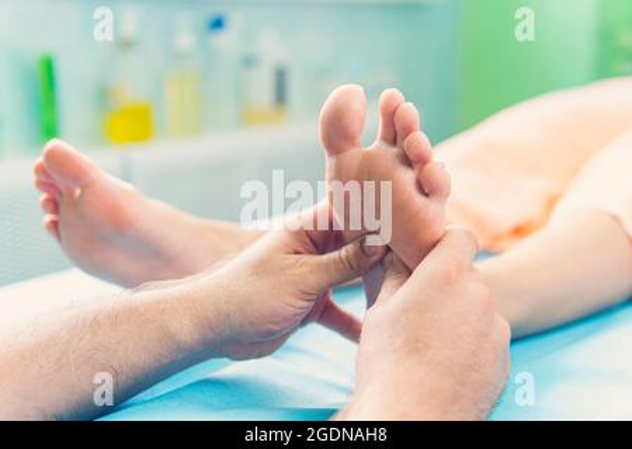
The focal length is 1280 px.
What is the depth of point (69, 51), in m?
1.946
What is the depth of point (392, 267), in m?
1.144
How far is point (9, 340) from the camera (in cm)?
108.2
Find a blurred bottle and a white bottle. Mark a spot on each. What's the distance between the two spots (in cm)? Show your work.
Blurred bottle: at (128, 89), depth: about 201.8 cm
White bottle: at (184, 84), depth: about 210.1 cm
Gap across the image: about 8.1 cm
Depth gap = 210.1 - 201.8 = 8.3 cm
Total distance = sqrt(gap across the image^2 + depth gap^2) = sqrt(8.1^2 + 8.3^2) = 11.6 cm
